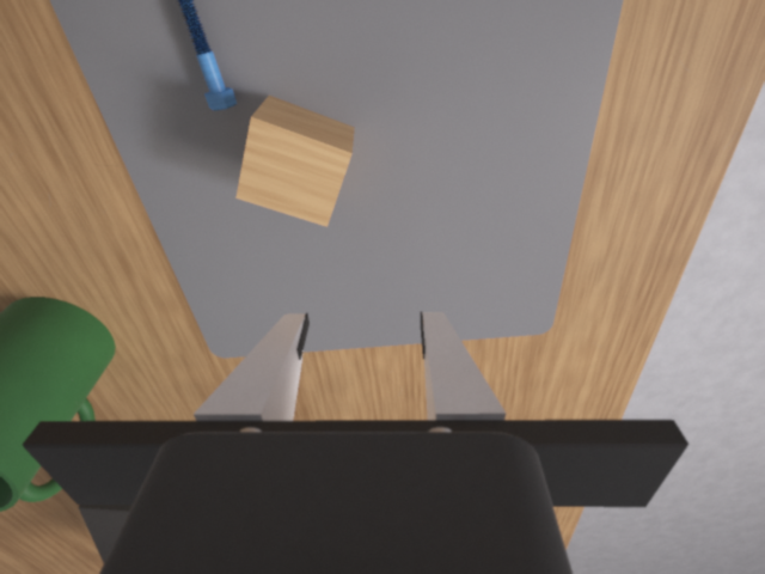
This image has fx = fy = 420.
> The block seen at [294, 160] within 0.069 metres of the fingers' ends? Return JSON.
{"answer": false}
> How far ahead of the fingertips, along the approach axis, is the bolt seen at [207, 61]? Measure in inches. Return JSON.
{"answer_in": 5.0}
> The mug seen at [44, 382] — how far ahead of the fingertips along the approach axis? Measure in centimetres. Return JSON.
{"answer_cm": 7.3}
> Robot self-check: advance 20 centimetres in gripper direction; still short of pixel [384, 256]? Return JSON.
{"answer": false}
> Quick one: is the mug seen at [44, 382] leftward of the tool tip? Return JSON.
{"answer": true}
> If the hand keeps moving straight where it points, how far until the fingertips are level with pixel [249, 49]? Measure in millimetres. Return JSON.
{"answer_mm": 138}
